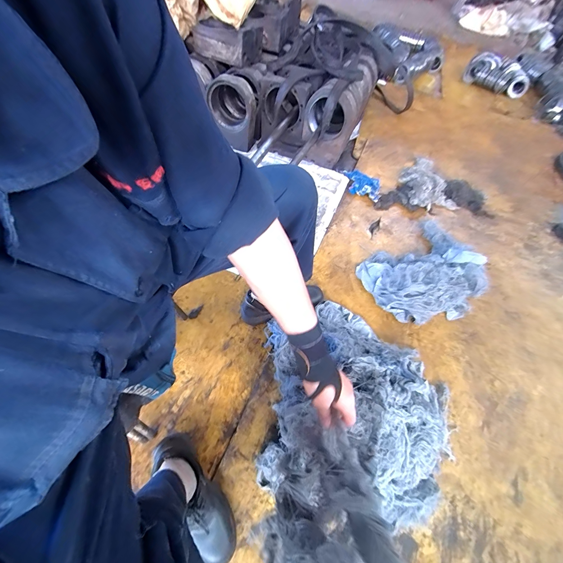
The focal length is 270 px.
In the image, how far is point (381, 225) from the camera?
1.142 meters

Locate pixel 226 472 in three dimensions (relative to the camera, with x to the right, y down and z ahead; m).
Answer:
(-0.128, 0.446, 0.628)

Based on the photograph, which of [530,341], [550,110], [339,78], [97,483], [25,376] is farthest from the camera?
[550,110]

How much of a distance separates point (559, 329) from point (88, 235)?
1300mm

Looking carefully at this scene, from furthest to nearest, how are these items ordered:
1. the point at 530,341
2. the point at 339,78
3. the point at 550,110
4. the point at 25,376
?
the point at 550,110 > the point at 339,78 > the point at 530,341 > the point at 25,376

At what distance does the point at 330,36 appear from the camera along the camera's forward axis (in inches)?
60.60

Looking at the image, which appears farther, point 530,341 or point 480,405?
point 530,341

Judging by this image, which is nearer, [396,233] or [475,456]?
[475,456]

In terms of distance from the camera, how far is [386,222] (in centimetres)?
115.1

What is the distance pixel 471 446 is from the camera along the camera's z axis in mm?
709

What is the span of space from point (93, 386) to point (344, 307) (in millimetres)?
760

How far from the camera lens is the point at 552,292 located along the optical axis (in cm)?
99.2

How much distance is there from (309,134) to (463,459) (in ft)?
4.386

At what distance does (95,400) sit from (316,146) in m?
1.389

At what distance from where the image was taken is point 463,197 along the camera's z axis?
1228 millimetres

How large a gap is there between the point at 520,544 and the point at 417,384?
16.02 inches

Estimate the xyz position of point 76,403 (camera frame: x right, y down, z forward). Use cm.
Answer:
(-13.8, 8.2, 18.1)

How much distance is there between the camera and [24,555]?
0.201 metres

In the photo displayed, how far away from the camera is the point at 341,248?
3.432 ft

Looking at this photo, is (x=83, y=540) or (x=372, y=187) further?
(x=372, y=187)

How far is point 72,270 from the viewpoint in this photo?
0.691 ft

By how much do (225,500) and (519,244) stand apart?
1403 millimetres

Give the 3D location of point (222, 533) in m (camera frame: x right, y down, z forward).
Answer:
(-0.118, 0.506, 0.539)
